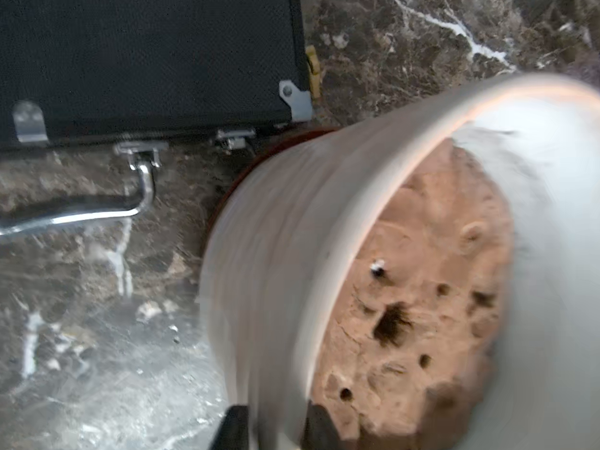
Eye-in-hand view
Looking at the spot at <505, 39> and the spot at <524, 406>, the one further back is the spot at <505, 39>.
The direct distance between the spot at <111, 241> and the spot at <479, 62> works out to 15.5 in.
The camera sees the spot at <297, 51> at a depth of 7.9 in.
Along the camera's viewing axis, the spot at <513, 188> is 5.9 in out.
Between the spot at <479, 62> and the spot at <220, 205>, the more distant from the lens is the spot at <479, 62>.
